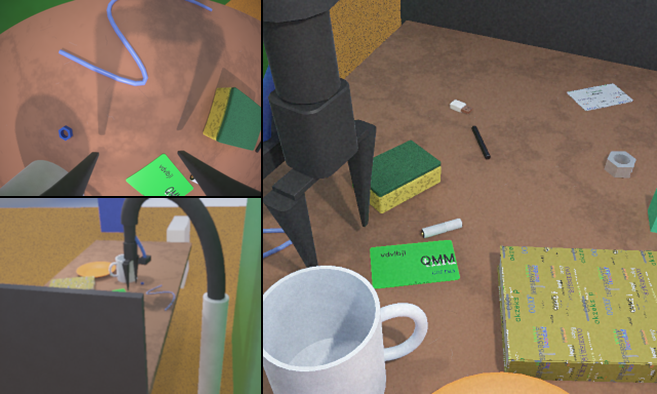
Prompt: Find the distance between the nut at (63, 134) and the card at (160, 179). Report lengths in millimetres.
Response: About 120mm

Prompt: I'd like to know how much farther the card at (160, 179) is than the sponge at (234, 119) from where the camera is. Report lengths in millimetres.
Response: About 28mm

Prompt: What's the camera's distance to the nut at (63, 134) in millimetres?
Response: About 114mm

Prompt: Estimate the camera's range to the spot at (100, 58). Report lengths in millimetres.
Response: About 117mm

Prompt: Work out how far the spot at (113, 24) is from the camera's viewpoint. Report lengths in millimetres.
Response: About 112mm

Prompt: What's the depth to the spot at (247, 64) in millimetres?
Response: About 131mm

